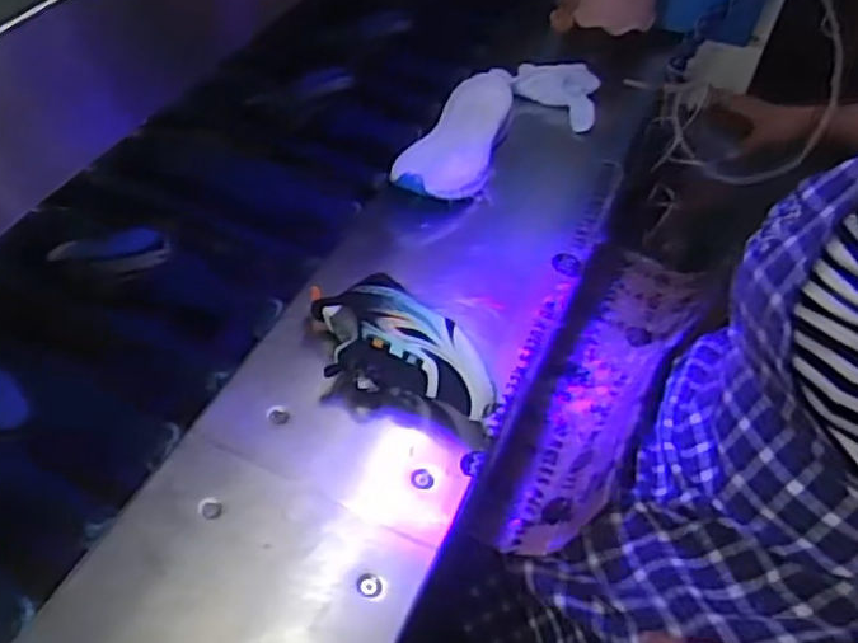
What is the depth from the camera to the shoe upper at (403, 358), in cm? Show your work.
Opposite edges: (310, 315), (484, 363)
True size across the line of sight ≈ 16.5 cm
Size in the image = √((484 − 310)² + (363 − 315)²) = 180 px
Focal length ≈ 830 px
Distance = focal length × true size / size in the image = 830 × 16.5 / 180 = 76.1 cm
